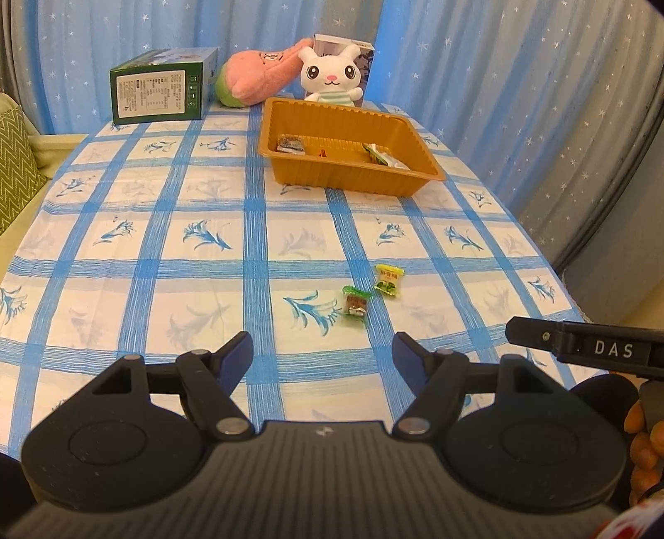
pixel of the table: <166, 257>
